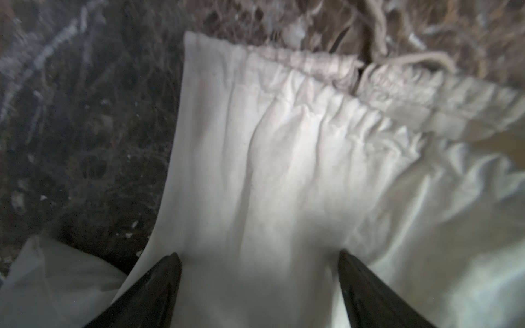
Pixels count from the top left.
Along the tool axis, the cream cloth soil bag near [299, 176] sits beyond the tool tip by 15 millimeters.
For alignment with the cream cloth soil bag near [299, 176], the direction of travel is right.
